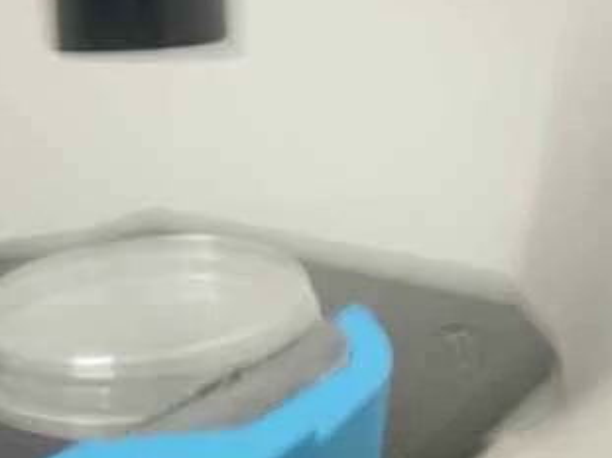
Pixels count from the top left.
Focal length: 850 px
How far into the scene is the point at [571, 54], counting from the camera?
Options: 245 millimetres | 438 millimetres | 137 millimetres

438 millimetres

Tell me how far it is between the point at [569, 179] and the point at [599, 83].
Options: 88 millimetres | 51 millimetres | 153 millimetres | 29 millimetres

51 millimetres

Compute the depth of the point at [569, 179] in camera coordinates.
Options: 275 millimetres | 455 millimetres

455 millimetres

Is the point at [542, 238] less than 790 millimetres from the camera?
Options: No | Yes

Yes

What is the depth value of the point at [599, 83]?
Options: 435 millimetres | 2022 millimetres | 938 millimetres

435 millimetres

